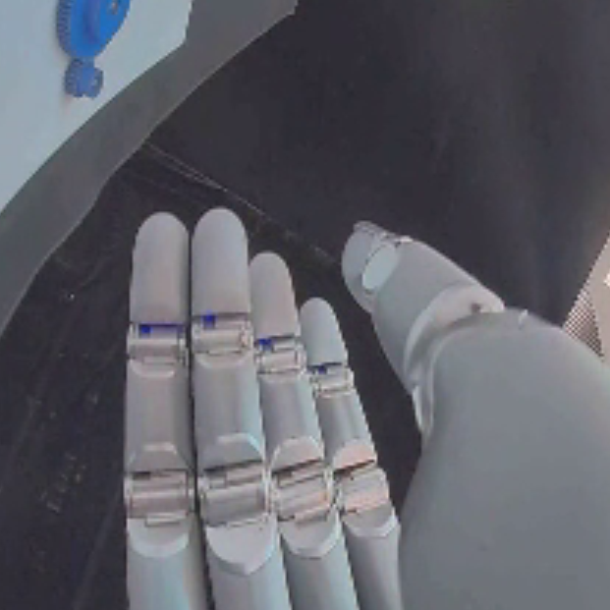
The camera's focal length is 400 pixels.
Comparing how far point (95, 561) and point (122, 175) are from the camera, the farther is point (122, 175).
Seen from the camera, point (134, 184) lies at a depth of 91cm.
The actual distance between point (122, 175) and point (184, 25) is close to 63cm.
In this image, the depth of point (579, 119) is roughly 79cm.
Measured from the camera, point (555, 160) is 85cm away.
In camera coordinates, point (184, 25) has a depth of 35cm.
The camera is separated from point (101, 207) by 85cm.
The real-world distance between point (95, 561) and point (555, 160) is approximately 121cm.
